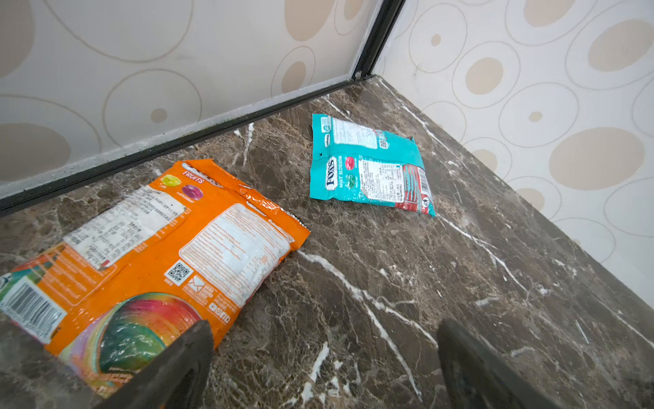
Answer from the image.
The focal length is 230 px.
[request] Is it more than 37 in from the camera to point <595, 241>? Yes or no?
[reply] no
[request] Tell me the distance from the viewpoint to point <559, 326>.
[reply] I'd estimate 11.4 in.
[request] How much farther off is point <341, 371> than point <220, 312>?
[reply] About 1.3 in.
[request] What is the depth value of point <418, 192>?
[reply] Roughly 11.3 in.
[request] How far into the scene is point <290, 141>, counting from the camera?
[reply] It's about 11.6 in away.
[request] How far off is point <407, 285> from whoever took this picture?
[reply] 9.6 in.
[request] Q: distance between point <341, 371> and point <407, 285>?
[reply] I get 4.2 in.
